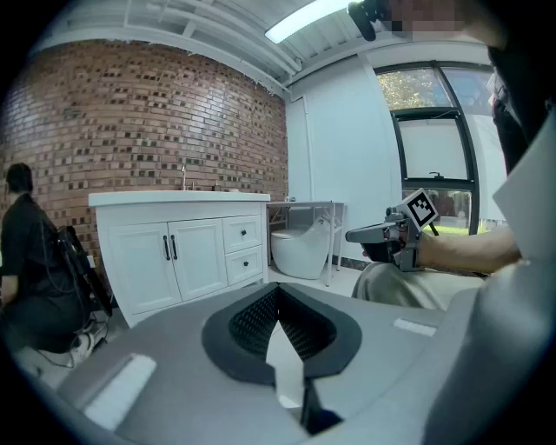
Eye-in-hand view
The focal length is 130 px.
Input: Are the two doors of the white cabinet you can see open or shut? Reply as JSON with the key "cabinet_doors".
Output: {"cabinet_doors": "shut"}
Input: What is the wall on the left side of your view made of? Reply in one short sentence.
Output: It is made of brick.
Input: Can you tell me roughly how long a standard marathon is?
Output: About 42.2 kilometres
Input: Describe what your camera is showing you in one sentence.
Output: A fisheye view of a room with a brick wall, a white cabinet with a counter on top, a white tub-like fixture, a large window, and people to the left and right.
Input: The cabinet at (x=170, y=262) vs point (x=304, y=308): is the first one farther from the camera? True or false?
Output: True.
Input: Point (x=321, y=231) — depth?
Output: 43.9 inches.
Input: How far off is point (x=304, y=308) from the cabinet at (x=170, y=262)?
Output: 29.1 inches.
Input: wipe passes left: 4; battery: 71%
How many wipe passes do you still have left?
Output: 4 wipe passes
